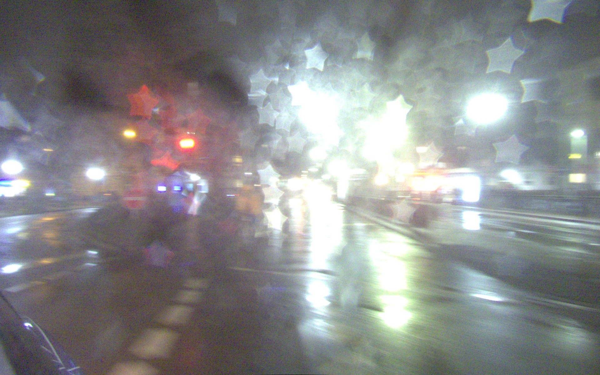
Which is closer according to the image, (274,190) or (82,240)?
(82,240)

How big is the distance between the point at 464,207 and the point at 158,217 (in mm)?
22458

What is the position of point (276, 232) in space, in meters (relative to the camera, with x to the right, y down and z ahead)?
(-0.69, 1.63, 11.28)

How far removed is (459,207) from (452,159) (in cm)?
3612

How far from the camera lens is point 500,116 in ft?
169

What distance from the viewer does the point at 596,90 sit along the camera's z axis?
4863mm

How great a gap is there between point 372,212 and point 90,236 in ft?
39.8

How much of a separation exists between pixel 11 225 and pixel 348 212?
17577mm

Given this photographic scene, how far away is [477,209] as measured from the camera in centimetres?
2050

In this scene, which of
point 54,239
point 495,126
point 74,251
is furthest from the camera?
point 495,126

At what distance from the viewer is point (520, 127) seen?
164 feet

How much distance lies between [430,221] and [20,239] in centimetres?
1285

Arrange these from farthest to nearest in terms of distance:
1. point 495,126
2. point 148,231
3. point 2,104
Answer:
point 495,126, point 2,104, point 148,231

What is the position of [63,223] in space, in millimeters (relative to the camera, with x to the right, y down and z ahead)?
(-11638, 1804, 15638)

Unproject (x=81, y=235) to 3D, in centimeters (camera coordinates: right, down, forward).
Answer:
(-750, 167, 1094)

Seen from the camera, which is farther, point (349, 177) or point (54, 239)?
point (349, 177)

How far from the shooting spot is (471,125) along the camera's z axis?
5466 cm

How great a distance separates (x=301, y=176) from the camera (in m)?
74.1

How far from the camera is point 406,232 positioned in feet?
31.4

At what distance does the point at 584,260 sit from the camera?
19.0 feet

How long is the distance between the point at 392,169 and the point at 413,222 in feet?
195

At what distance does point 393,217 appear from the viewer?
12.3m

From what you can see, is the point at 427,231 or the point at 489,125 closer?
the point at 427,231
